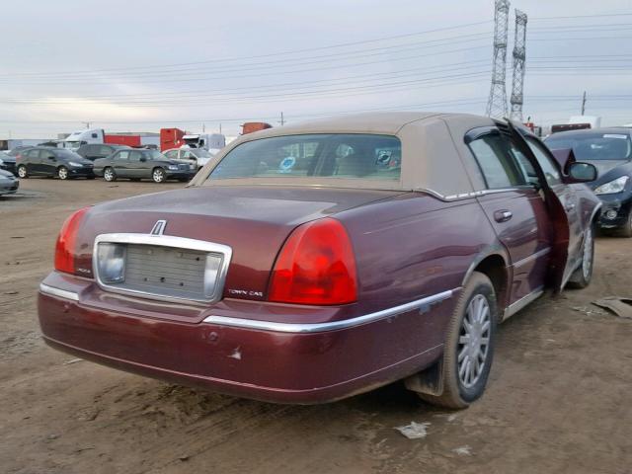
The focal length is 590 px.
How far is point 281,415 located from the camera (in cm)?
320

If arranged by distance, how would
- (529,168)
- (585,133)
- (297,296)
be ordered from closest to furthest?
(297,296) → (529,168) → (585,133)

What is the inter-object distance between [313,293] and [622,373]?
8.00 feet

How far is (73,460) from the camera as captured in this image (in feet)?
8.93

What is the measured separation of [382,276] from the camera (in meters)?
2.53

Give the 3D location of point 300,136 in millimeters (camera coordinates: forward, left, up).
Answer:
(3783, 98, 639)

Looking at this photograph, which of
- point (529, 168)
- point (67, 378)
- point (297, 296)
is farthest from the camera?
point (529, 168)

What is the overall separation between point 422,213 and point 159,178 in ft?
75.2

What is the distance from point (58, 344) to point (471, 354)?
2158 millimetres

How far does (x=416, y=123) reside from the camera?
339 cm

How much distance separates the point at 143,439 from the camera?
9.54ft

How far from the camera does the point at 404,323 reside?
262cm

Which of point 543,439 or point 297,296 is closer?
point 297,296

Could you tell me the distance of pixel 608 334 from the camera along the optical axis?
452 centimetres

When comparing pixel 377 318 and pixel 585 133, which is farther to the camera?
pixel 585 133

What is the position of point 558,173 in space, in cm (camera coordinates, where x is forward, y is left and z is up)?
(496, -202, 53)

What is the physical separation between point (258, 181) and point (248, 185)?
6 centimetres

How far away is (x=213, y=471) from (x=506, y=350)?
7.77 feet

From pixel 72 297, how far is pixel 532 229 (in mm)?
2900

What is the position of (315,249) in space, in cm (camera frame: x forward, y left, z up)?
(241, 0, -5)

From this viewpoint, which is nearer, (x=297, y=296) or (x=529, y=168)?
(x=297, y=296)

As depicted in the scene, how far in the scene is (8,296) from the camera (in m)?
5.68

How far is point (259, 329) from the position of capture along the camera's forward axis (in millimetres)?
2354
